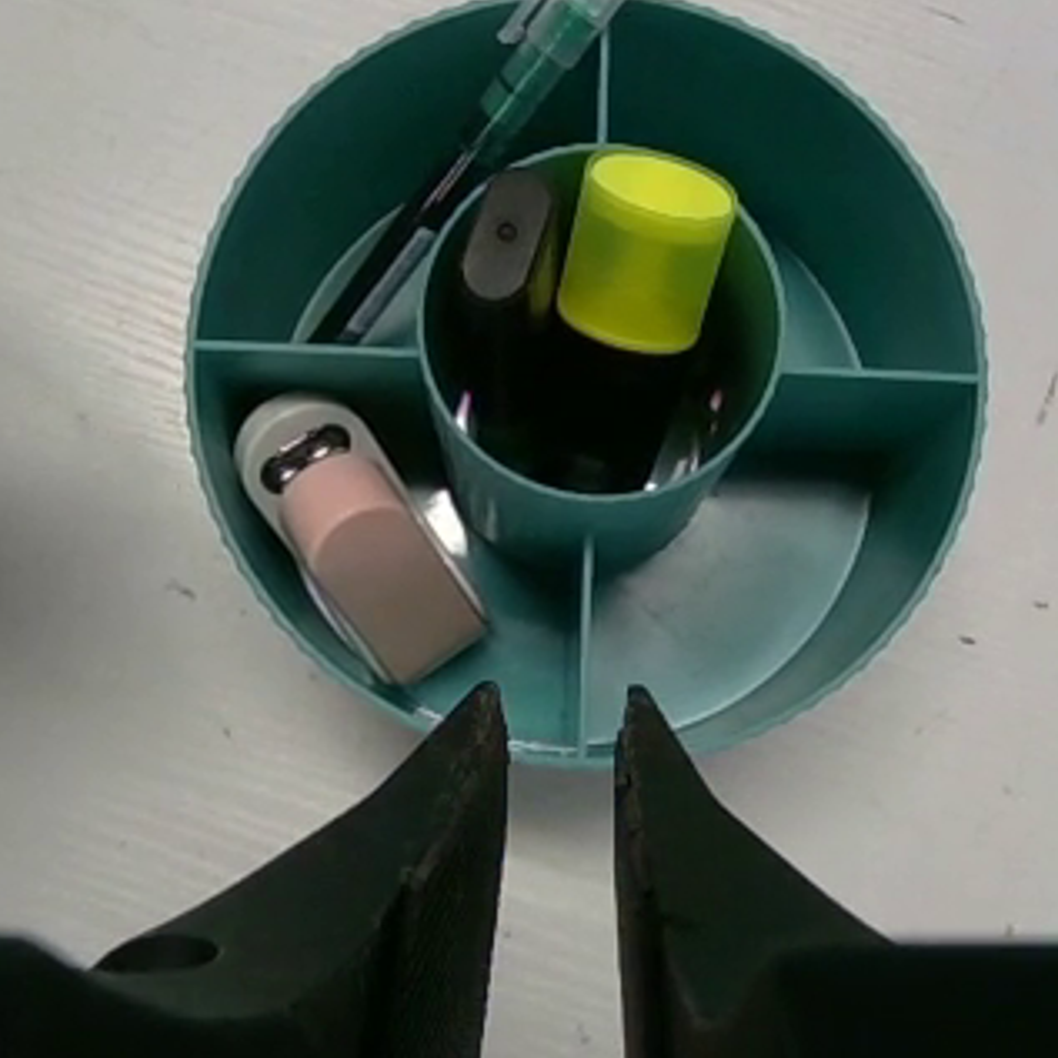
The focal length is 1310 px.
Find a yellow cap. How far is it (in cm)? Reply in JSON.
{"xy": [655, 215], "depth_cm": 21.2}
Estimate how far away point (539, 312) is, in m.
0.221
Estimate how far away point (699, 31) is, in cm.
25.5
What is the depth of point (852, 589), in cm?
29.7
